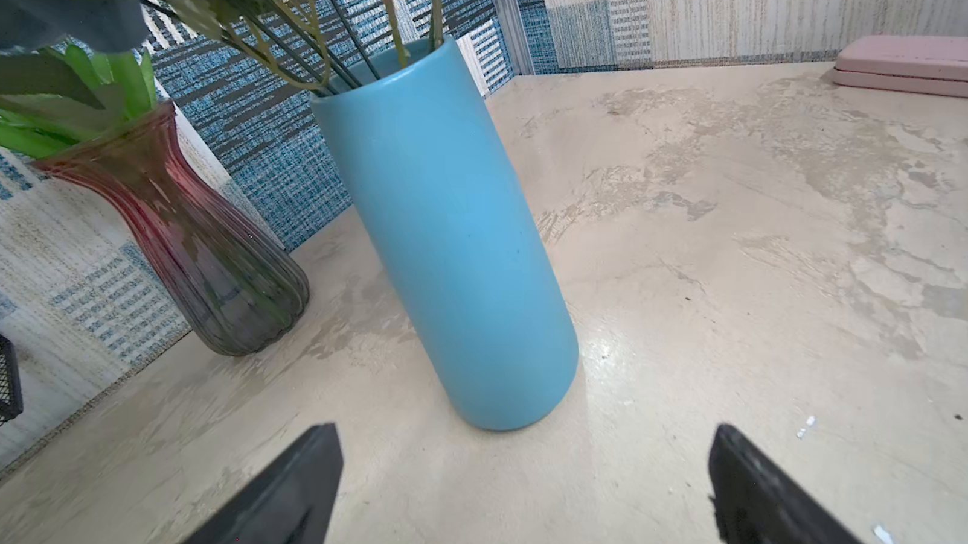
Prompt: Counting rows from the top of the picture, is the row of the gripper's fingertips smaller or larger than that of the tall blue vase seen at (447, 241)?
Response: larger

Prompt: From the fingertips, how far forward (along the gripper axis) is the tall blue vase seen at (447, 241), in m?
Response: 0.105 m

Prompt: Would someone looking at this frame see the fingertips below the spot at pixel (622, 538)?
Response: no

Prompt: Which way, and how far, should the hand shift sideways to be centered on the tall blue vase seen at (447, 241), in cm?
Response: 3.3 cm to the left

